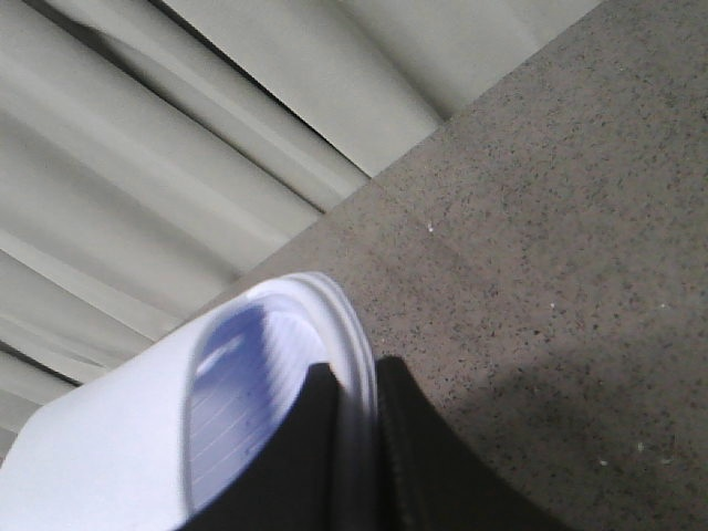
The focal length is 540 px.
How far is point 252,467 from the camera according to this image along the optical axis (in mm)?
77

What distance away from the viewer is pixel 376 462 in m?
0.090

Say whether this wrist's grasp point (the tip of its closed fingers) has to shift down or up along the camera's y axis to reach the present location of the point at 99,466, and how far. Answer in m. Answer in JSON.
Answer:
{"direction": "down", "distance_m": 0.028}

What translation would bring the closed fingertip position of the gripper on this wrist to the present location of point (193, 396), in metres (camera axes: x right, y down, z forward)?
(-0.052, 0.012, 0.051)

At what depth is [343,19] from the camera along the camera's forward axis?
46.9 centimetres

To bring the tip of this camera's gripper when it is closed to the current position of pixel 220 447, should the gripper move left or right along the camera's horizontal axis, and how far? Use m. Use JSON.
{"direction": "left", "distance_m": 0.041}

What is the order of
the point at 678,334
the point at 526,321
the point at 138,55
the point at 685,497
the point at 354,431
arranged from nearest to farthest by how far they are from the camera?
the point at 354,431, the point at 685,497, the point at 678,334, the point at 526,321, the point at 138,55

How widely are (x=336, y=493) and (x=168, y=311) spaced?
0.728 m

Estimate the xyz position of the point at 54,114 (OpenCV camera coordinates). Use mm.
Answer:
(-316, -145, 569)

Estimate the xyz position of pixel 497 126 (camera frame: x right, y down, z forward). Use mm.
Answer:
(111, -102, 435)

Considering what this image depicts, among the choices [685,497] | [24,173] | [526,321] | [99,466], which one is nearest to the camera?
[99,466]

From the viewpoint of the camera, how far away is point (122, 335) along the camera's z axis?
0.812 metres

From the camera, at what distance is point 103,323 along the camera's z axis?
80.0 cm

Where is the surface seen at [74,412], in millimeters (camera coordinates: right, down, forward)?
(-92, 51, 178)

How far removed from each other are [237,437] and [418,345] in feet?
0.651

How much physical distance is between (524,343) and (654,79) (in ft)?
0.599

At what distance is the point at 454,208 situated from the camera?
1.352 ft

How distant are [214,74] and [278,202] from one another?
157 millimetres

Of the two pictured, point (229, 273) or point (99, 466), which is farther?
point (229, 273)

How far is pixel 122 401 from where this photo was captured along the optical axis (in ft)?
0.546

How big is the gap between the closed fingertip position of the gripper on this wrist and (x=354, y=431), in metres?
0.027

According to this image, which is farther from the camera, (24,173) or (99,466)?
(24,173)

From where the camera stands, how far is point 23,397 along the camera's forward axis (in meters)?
0.924

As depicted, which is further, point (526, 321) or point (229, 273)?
point (229, 273)

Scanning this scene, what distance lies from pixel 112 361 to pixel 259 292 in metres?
0.789

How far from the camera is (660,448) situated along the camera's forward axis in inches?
8.04

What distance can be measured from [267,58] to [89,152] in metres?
0.259
